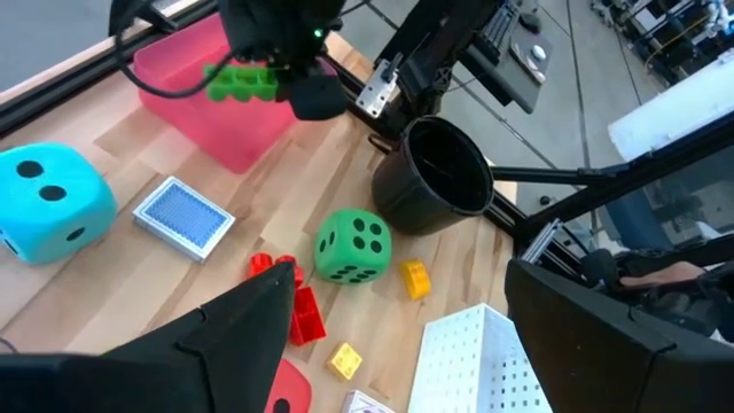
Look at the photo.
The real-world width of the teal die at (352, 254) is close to 10.2 centimeters.
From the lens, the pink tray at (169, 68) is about 51.4 centimeters away.
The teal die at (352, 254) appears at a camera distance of 45.9 centimeters.
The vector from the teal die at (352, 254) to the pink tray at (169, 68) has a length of 36.5 centimeters.
